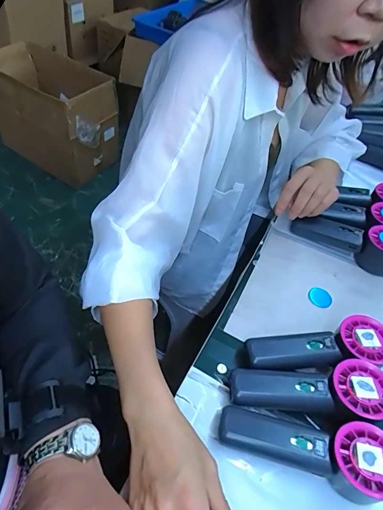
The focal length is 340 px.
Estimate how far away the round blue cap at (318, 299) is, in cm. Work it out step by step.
Edges: (307, 297), (332, 297)
Real span ≈ 3.4 cm
Apparent span = 332 − 307 = 25 px
Depth = focal length × real span / apparent span = 340 × 3.4 / 25 = 46.2 cm
